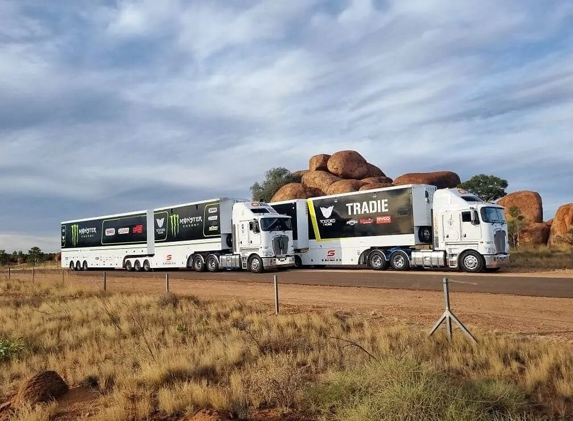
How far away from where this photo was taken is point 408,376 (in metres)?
4.97

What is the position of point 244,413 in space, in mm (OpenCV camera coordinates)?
(-466, 2244, 4996)

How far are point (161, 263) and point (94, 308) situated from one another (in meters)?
18.4

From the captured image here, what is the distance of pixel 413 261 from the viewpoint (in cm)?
2338

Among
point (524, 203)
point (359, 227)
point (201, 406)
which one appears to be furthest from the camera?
point (524, 203)

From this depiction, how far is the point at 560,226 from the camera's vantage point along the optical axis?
147 feet

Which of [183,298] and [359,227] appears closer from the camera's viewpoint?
[183,298]

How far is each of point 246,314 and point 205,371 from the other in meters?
5.13

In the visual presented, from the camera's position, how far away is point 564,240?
43.0 meters

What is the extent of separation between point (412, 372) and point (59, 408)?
437cm

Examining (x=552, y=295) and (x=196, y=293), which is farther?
(x=196, y=293)

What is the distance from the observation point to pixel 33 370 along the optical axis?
311 inches

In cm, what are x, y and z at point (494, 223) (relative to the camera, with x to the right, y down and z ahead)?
(1009, 62, 2189)

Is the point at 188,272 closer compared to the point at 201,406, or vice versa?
the point at 201,406

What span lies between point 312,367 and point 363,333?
251 centimetres

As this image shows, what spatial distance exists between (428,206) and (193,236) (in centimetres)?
1506

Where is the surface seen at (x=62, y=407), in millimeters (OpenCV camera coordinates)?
(-2868, 2522, 5793)

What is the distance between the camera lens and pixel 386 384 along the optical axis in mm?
4953

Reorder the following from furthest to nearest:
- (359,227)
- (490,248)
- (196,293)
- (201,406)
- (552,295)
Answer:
(359,227)
(490,248)
(196,293)
(552,295)
(201,406)

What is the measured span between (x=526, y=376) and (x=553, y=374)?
1.79ft

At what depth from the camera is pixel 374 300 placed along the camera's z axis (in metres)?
14.0

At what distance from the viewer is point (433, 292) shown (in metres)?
14.8

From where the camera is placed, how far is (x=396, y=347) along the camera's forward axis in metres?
7.59
